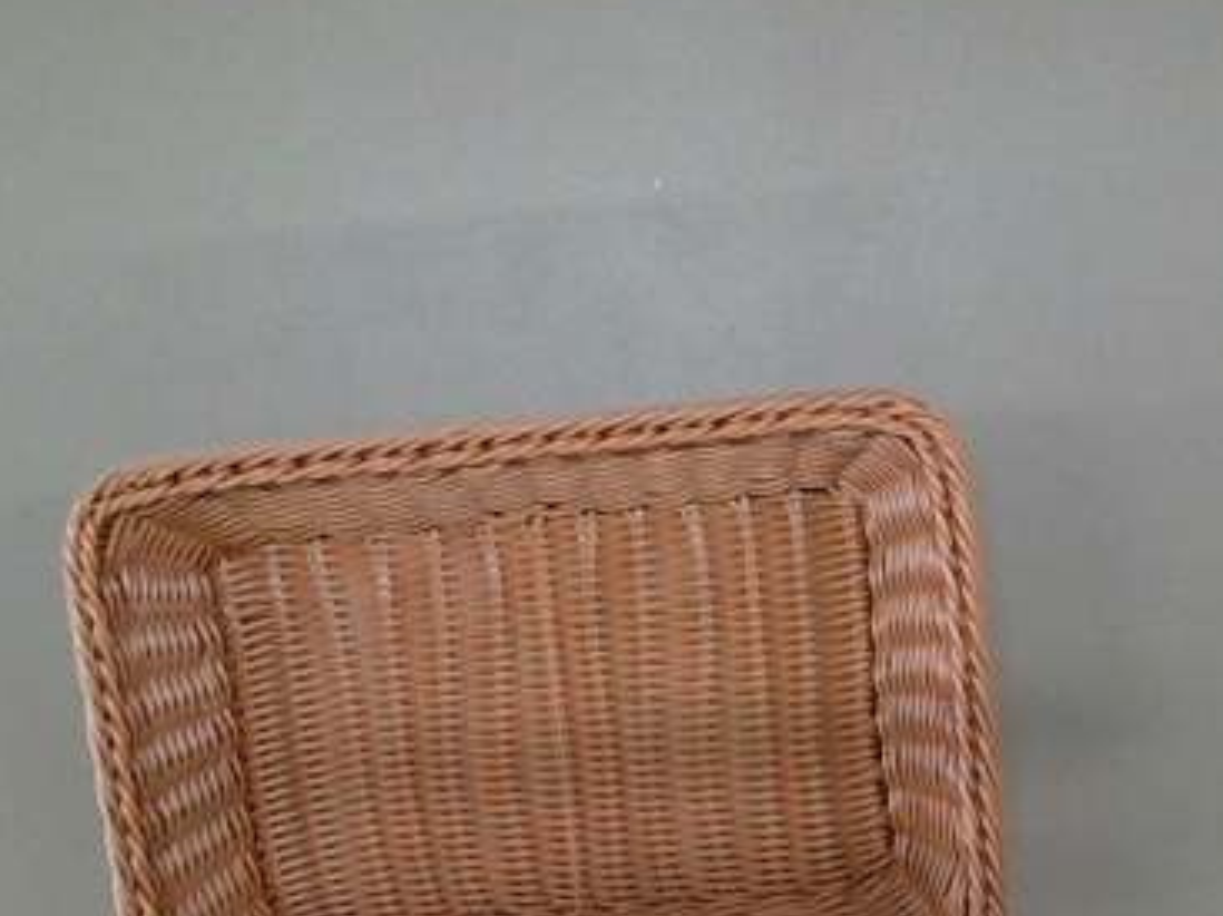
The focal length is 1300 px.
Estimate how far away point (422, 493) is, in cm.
51.2
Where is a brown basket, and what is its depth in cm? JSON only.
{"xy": [516, 432], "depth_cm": 48.2}
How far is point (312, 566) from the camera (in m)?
0.544
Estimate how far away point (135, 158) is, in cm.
53.2
